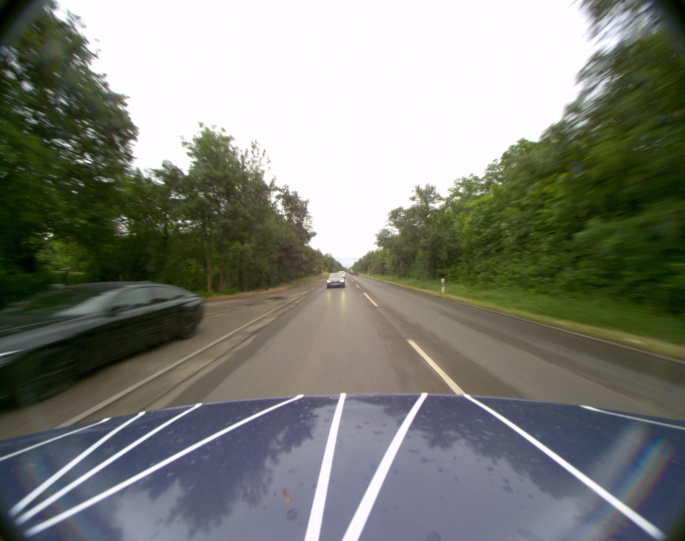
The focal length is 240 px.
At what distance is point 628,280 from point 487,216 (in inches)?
349

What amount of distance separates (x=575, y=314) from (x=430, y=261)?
17.0m

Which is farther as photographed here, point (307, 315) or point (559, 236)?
point (559, 236)

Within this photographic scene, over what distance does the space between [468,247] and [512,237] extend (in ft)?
12.7

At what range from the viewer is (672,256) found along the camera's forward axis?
659 centimetres

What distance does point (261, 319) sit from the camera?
890 centimetres

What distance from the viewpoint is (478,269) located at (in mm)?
17277

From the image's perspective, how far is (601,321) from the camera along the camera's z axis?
286 inches

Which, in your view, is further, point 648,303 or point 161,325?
point 648,303

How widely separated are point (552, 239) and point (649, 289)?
4273 mm

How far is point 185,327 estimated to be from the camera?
19.0 feet

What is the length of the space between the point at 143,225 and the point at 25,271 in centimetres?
664

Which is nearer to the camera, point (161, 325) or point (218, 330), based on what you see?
point (161, 325)

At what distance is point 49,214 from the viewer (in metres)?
9.54

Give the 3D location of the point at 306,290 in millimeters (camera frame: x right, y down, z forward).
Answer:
(-3246, 1554, 21044)

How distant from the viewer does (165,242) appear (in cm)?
1856

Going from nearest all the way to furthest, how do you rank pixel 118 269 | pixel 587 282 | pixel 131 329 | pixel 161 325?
pixel 131 329, pixel 161 325, pixel 587 282, pixel 118 269

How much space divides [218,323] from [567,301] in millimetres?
13383

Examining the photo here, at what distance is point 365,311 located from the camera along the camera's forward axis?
9.74m

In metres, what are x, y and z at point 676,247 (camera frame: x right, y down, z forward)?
(8.65, -0.68, 6.26)

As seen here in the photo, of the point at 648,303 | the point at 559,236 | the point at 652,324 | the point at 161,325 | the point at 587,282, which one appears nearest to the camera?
the point at 161,325

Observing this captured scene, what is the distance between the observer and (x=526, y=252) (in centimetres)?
1413

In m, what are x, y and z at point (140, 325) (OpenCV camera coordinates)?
(-3.74, 0.96, 4.42)
